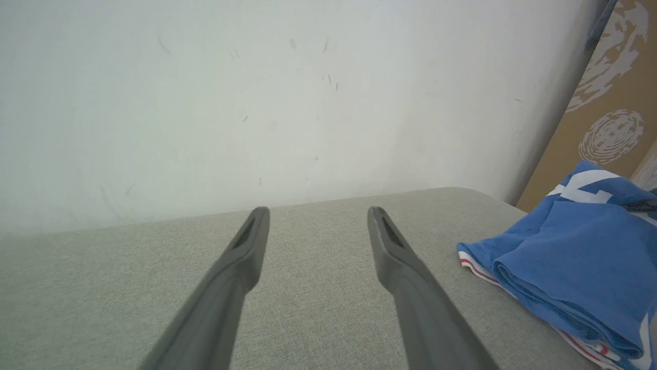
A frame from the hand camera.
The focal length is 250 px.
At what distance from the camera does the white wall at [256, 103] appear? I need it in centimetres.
Approximately 46.8 centimetres.
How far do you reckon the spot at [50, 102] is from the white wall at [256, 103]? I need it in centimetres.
Approximately 30.4 centimetres.
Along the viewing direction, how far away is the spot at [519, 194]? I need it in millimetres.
Approximately 1047 millimetres.
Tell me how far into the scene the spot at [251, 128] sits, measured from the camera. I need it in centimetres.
Approximately 48.5 centimetres.
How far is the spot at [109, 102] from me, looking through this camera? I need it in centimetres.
Approximately 37.7 centimetres.
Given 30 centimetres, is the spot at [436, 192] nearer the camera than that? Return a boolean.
False
